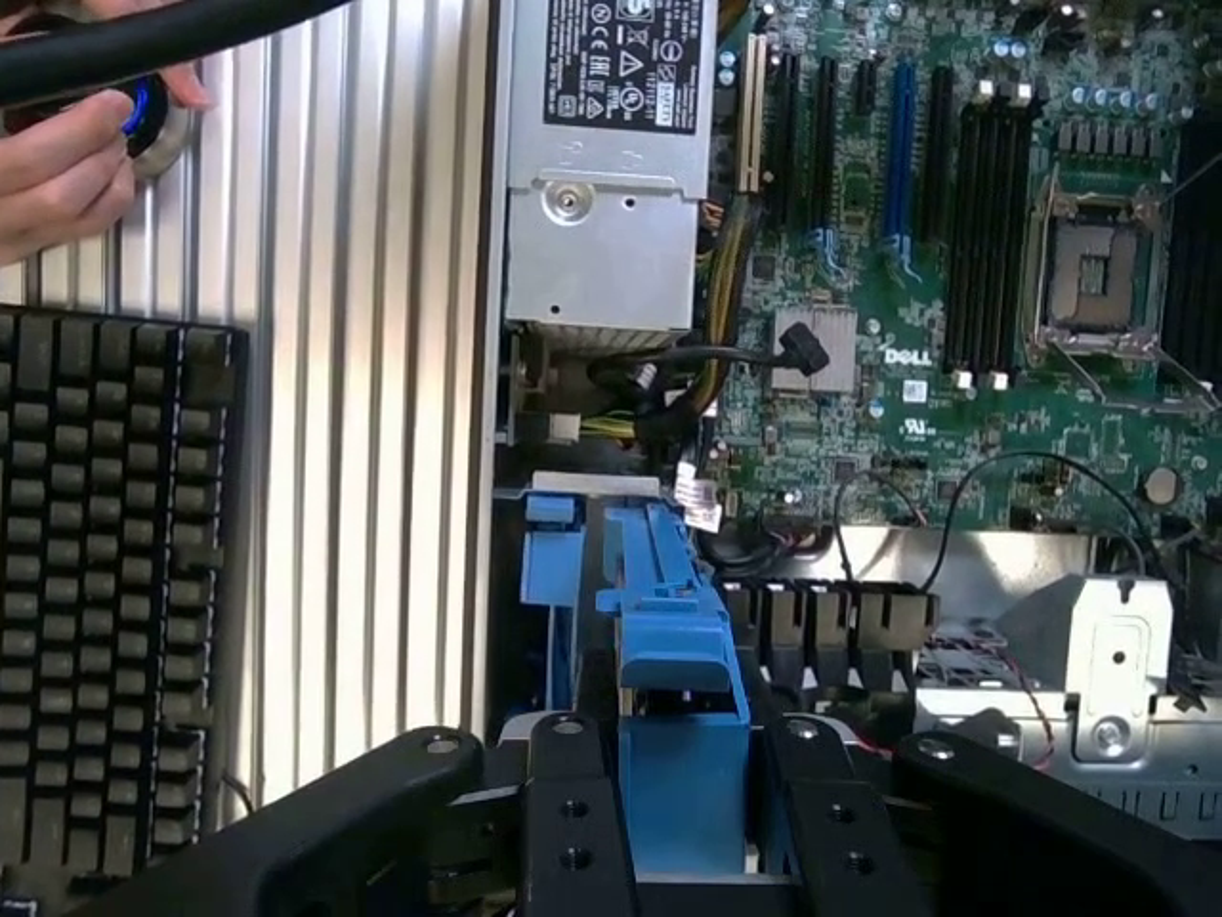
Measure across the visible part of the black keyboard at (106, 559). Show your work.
Real size ≈ 29.3 cm
Opposite edges: (83, 876), (124, 319)
Size in pixels = √((124 - 83)² + (876 - 319)²) = 559 px
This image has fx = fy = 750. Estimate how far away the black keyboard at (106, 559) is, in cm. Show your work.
Depth = focal length × real size / size in pixels = 750 × 29.3 / 559 = 39.3 cm
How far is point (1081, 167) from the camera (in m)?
0.41
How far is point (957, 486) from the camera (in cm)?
41.9
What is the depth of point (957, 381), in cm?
39.9
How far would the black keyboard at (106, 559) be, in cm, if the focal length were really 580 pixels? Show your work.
Depth = focal length × real size / size in pixels = 580 × 29.3 / 559 = 30.4 cm
